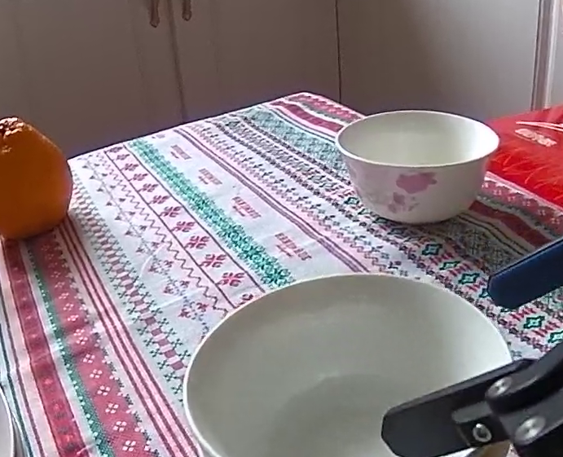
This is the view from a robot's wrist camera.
Seen from the camera, which is farther off, the point at x=558, y=322 or the point at x=331, y=357? Reply in plain English. -> Measured from the camera, the farther of the point at x=558, y=322 and the point at x=331, y=357 is the point at x=558, y=322.
depth from camera for the point at x=371, y=319
Reply in plain English. -> The range from the camera to the point at x=371, y=319 is 238 millimetres.
For the point at x=46, y=401 and the point at x=556, y=382, which is farther from the camera? Reply in plain English. -> Between the point at x=46, y=401 and the point at x=556, y=382, the one lying at greater depth is the point at x=46, y=401.
I'd like the distance from the camera to the point at x=117, y=252. Reply in plain English. -> Seen from the camera, the point at x=117, y=252 lies at a depth of 422 millimetres.
camera to the point at x=443, y=223 distance pls
Reply in plain English. -> Seen from the camera, the point at x=443, y=223 lies at a depth of 411 millimetres.
